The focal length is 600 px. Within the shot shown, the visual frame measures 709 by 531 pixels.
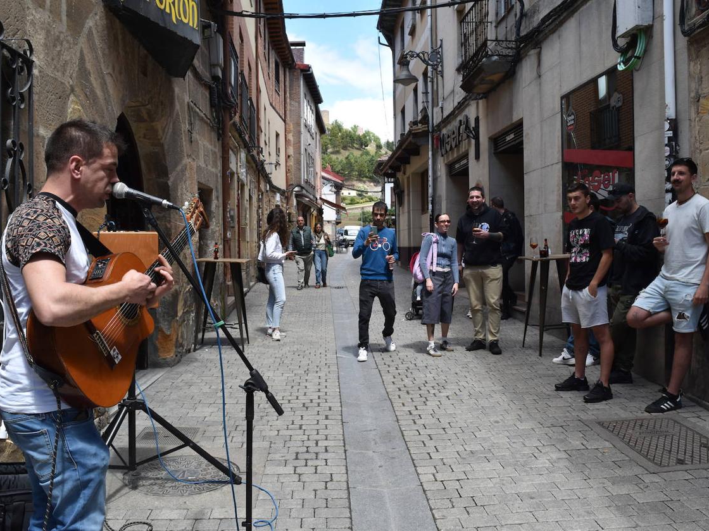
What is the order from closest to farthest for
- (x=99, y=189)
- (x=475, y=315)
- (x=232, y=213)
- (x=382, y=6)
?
1. (x=99, y=189)
2. (x=475, y=315)
3. (x=232, y=213)
4. (x=382, y=6)

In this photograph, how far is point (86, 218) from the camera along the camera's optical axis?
14.2ft

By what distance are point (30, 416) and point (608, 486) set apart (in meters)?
3.07

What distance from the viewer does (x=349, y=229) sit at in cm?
5419

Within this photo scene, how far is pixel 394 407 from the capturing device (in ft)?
17.0

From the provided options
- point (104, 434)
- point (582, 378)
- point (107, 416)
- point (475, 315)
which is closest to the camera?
point (104, 434)

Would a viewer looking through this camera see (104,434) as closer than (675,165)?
Yes

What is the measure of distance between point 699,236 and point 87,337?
4506 mm

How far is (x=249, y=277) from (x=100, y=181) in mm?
14236

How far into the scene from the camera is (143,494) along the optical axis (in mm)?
3455

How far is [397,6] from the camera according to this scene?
2120cm

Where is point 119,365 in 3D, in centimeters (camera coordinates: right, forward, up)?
(-83, 213, -36)

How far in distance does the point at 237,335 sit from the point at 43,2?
18.2ft

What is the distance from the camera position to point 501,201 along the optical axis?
9316mm

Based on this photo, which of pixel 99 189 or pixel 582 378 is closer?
pixel 99 189

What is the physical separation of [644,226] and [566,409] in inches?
70.8

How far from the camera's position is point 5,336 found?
197 cm

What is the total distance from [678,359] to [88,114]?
15.9ft

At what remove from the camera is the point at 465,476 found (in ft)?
12.2

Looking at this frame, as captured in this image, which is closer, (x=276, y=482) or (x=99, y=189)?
(x=99, y=189)

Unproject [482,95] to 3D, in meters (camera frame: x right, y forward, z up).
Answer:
(2.41, 11.41, 3.21)

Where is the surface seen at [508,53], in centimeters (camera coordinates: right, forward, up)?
(246, 968, 339)

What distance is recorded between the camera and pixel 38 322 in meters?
1.81
